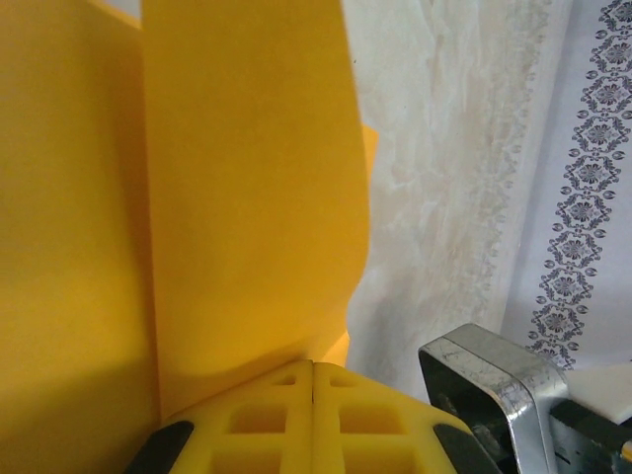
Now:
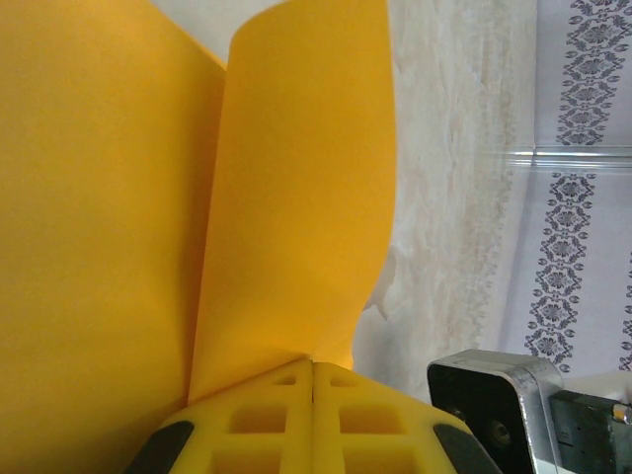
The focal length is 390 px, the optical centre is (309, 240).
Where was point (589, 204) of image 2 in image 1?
out of view
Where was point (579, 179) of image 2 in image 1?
out of view
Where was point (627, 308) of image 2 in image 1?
out of view
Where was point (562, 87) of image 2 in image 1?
out of view
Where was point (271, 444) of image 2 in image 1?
on the gripper
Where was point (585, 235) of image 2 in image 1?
out of view
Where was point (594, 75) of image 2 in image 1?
out of view
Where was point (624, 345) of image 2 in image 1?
out of view
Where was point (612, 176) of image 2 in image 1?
out of view
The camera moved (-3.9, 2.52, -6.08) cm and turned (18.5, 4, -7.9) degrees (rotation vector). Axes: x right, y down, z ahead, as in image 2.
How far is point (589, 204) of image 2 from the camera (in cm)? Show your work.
Same point in image 1: out of view, so can't triangulate
Depth ≈ 71.3 cm
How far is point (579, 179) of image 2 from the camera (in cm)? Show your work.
Same point in image 1: out of view, so can't triangulate
Depth ≈ 73.7 cm
